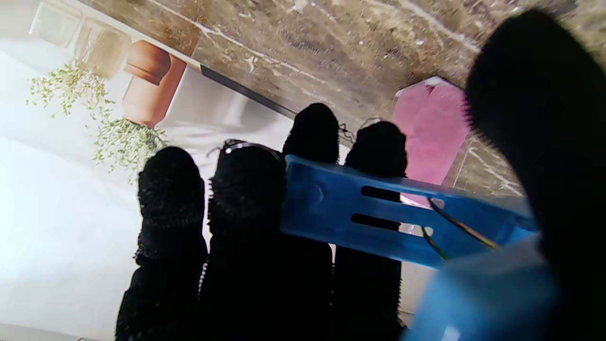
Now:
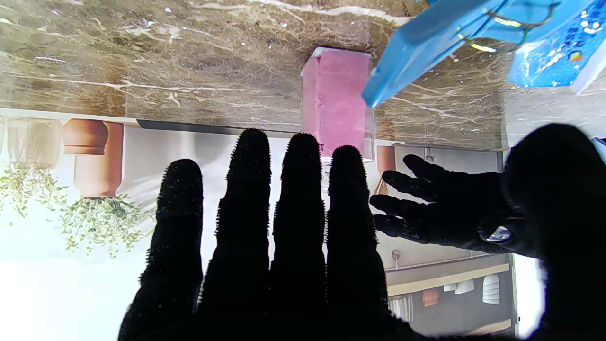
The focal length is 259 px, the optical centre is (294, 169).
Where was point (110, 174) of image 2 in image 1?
[156, 107]
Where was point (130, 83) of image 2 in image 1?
[220, 32]
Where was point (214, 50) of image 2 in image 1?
[326, 36]
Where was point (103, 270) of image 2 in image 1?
[117, 192]
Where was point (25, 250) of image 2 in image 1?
[56, 145]
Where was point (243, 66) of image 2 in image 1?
[342, 62]
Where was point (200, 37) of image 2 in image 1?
[321, 19]
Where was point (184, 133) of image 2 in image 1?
[239, 96]
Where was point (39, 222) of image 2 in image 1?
[78, 125]
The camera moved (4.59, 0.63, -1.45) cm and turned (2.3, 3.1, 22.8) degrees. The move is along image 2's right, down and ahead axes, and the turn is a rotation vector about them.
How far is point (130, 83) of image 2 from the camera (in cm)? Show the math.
Same point in image 1: (220, 32)
Lens distortion: small
Without the rotation = (220, 32) rotated by (-2.3, -3.1, -22.8) degrees = (160, 84)
Shift in x = 160 - 130 = 30 px
Pixels from centre = 160 - 294 = -134 px
Depth = (focal length · move right - pixels from centre · move ahead) / shift = (259 · 4.59 - (-134) · (-1.45)) / 30 = (1188.81 - 194.3) / 30 = 994.51 / 30 = 33.2 cm
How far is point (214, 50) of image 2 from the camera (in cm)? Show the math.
Same point in image 1: (326, 36)
Lens distortion: small
Without the rotation = (326, 36) rotated by (-2.3, -3.1, -22.8) degrees = (261, 49)
Shift in x = 261 - 214 = 47 px
Pixels from centre = 261 - 294 = -33 px
Depth = (focal length · move right - pixels from centre · move ahead) / shift = (259 · 4.59 - (-33) · (-1.45)) / 47 = (1188.81 - 47.85) / 47 = 1140.96 / 47 = 24.3 cm
